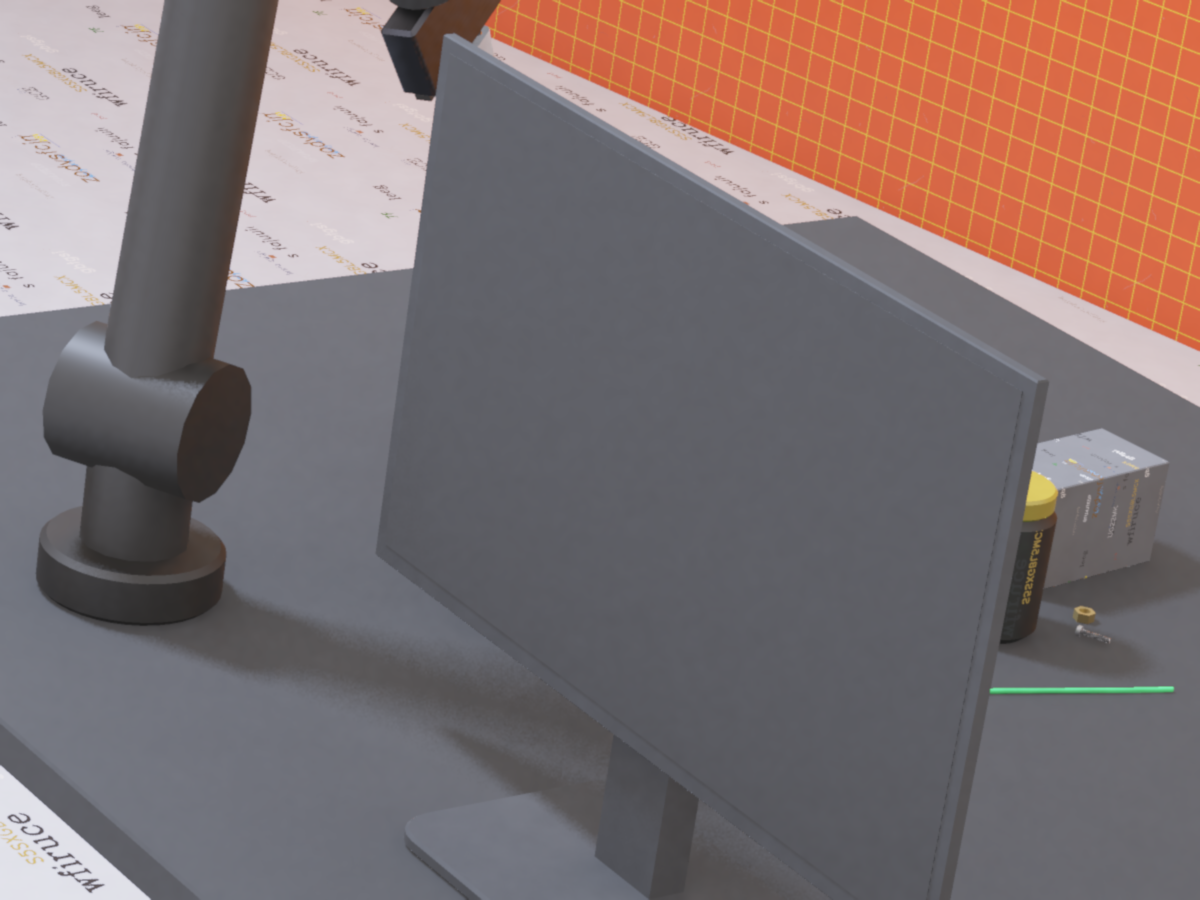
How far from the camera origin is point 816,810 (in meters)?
2.43

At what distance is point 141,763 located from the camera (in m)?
2.67

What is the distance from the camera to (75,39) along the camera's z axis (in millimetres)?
6241

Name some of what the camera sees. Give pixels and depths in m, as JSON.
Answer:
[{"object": "bolt", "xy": [1091, 634], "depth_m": 3.030}]

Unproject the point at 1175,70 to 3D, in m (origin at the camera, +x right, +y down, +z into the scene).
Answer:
(0.723, -0.477, 5.654)

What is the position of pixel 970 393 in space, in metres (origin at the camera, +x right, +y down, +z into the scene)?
(0.188, -0.029, 2.281)

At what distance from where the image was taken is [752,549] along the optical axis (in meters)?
2.45

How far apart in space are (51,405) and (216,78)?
0.780ft

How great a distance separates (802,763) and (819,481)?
0.16 m

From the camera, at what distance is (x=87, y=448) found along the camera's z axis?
9.274 feet

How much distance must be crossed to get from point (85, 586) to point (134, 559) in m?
0.04

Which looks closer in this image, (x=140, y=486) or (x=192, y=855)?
(x=192, y=855)

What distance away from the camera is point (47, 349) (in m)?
3.25

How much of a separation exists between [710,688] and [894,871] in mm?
174

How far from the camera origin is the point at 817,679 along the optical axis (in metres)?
2.41

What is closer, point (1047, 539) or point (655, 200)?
point (655, 200)

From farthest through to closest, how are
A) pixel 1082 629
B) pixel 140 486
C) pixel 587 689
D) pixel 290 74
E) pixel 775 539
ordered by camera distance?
pixel 290 74
pixel 1082 629
pixel 140 486
pixel 587 689
pixel 775 539

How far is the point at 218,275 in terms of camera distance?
2.81 metres
